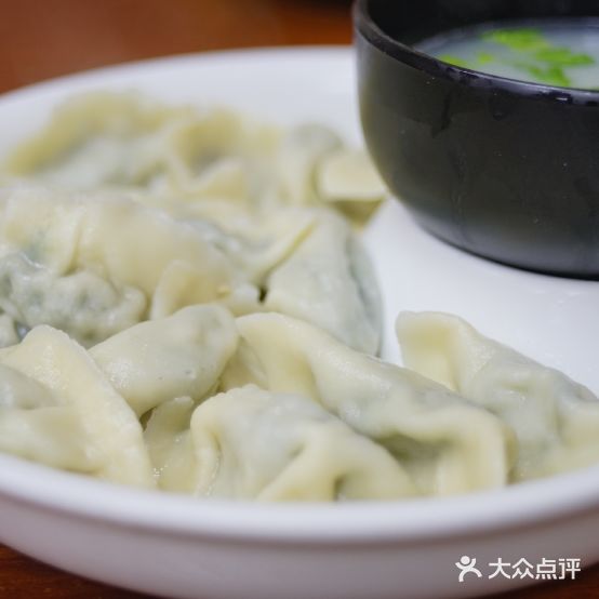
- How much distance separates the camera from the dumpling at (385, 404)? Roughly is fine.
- 330 mm
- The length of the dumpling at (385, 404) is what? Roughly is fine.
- 70 mm
